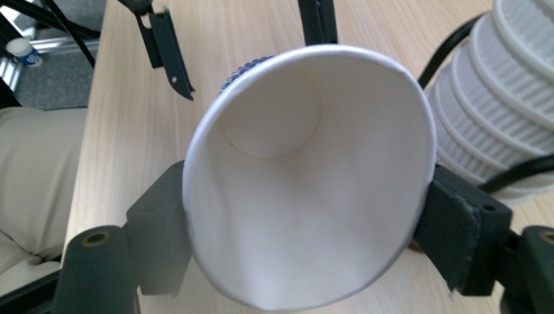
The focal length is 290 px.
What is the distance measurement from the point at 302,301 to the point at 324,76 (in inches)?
3.10

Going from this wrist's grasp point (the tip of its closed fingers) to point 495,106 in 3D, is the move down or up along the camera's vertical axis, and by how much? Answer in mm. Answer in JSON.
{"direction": "up", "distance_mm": 26}

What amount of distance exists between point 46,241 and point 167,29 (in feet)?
1.117

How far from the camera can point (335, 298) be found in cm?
8.9

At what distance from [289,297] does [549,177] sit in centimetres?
11.8

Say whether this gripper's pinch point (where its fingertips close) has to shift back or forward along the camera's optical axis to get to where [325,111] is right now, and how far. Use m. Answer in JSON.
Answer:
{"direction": "forward", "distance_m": 0.027}

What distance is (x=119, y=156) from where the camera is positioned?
9.55 inches

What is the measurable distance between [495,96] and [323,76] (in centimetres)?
6.9

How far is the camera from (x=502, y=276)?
0.222 feet

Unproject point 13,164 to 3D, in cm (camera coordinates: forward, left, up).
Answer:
(33.2, 30.9, -0.9)

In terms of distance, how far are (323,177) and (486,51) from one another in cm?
8.3

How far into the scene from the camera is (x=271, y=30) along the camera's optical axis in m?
0.324

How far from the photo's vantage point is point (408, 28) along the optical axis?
13.06 inches

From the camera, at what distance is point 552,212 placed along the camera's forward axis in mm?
224

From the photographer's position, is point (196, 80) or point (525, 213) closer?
point (525, 213)

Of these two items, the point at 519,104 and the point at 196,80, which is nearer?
the point at 519,104

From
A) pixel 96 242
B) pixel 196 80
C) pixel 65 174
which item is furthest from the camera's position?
pixel 65 174

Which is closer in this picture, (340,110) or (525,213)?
(340,110)

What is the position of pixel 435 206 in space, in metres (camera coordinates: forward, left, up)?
(0.081, -0.046, -0.014)

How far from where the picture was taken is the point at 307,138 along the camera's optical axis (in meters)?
0.160

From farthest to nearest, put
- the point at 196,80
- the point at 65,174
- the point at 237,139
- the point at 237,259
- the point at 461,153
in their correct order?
the point at 65,174
the point at 196,80
the point at 237,139
the point at 461,153
the point at 237,259

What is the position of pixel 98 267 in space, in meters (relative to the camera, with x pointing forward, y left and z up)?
(0.054, 0.034, -0.021)

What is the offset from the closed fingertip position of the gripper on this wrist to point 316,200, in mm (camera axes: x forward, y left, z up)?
(15, -9, -13)

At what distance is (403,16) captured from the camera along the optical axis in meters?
0.342

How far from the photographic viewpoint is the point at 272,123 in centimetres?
15.1

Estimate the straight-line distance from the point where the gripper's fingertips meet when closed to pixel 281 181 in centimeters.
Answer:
3.6
